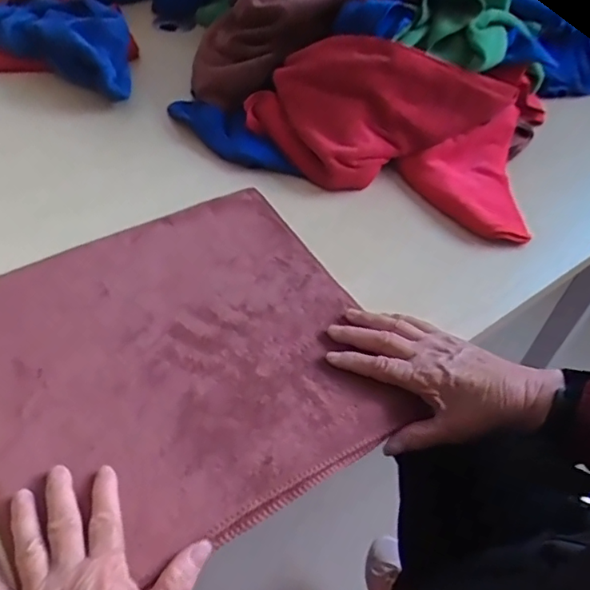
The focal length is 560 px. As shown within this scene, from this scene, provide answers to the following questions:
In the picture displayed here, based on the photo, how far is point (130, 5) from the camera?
95.5 centimetres

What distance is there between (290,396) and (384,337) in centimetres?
9.4

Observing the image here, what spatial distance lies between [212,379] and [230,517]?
0.11 meters

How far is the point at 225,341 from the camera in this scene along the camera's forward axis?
0.48 meters

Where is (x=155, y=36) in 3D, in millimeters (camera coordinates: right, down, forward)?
(-237, -439, 948)

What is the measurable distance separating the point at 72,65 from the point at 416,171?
0.48 m

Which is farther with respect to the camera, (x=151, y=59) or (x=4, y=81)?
(x=151, y=59)

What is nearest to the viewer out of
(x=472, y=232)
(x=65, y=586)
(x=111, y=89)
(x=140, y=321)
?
(x=65, y=586)

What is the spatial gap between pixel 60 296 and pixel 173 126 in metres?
0.32

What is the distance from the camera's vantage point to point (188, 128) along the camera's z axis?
72.2cm

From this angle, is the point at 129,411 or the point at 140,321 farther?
the point at 140,321

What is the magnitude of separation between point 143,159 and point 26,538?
438 millimetres

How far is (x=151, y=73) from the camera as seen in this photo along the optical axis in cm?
98.1

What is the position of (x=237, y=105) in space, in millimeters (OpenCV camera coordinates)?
(-71, -233, 690)

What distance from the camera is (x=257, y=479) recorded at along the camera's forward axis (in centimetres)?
40.2

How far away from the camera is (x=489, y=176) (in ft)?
2.21

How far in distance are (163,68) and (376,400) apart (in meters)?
0.76

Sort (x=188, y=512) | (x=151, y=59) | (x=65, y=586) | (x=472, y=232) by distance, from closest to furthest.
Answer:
1. (x=65, y=586)
2. (x=188, y=512)
3. (x=472, y=232)
4. (x=151, y=59)

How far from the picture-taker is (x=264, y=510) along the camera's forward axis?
398 mm

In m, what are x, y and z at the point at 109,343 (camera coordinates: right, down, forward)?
(-0.157, 0.041, 0.474)

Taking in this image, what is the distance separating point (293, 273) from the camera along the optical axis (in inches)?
21.24

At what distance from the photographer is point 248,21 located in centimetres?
72.3

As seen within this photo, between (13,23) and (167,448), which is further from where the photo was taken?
(13,23)
